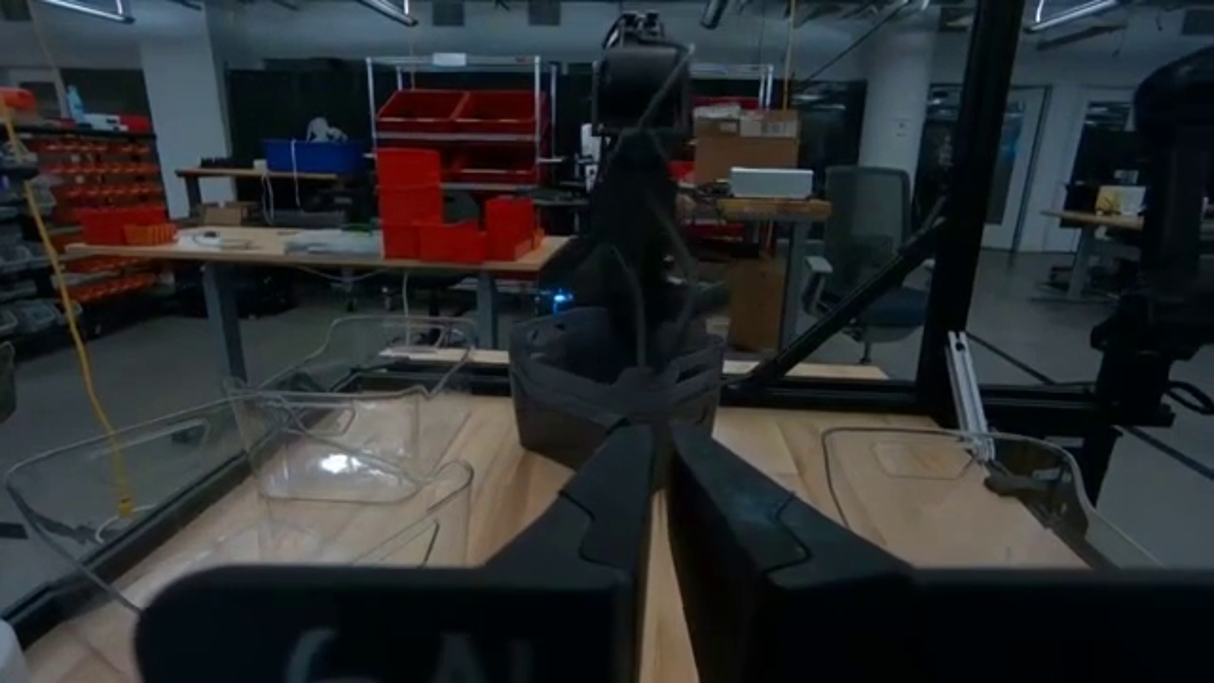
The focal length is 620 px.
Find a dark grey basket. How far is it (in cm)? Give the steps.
Location: (583, 395)
Endpoints: (513, 387), (719, 387)
Span in the image = 719 − 513 = 206 px
Physical span ≈ 20.1 cm
Distance from the camera = focal length × physical span ÷ span in the image = 620 × 20.1 ÷ 206 = 60.5 cm
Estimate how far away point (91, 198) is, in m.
3.748
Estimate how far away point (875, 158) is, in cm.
459.3
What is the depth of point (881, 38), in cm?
444.0
